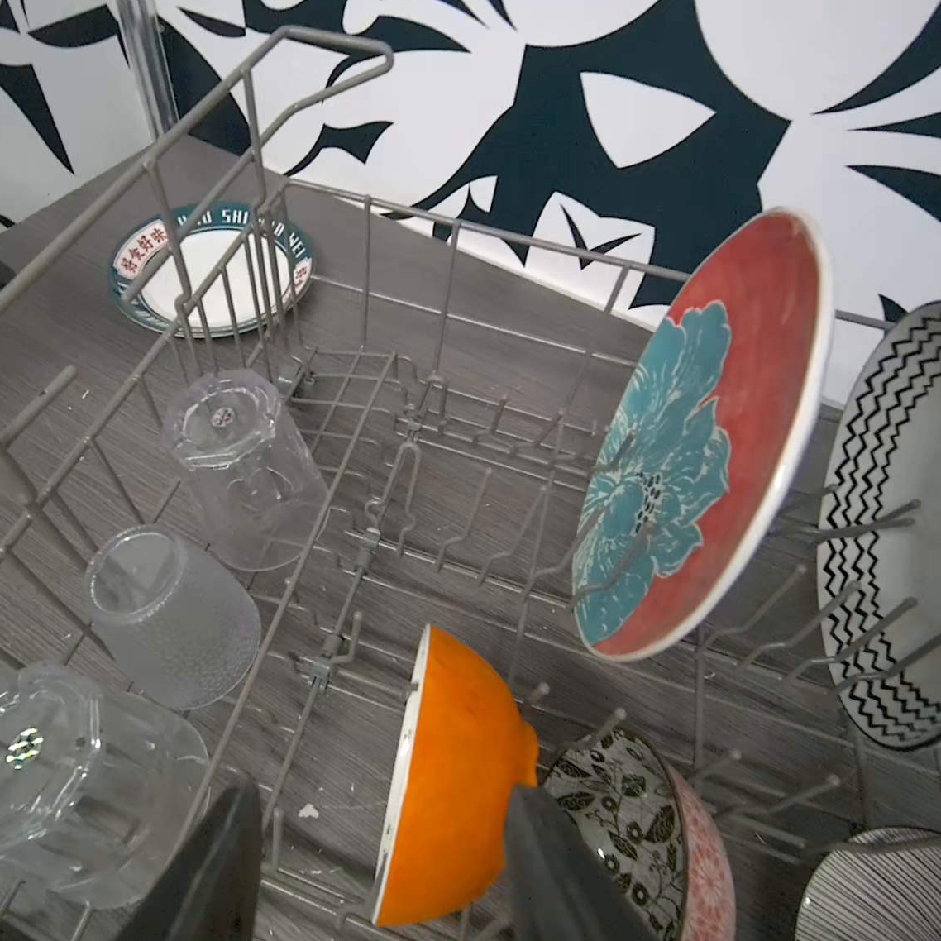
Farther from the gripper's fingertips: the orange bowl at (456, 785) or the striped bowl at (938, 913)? the striped bowl
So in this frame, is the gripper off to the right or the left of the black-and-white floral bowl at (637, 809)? left
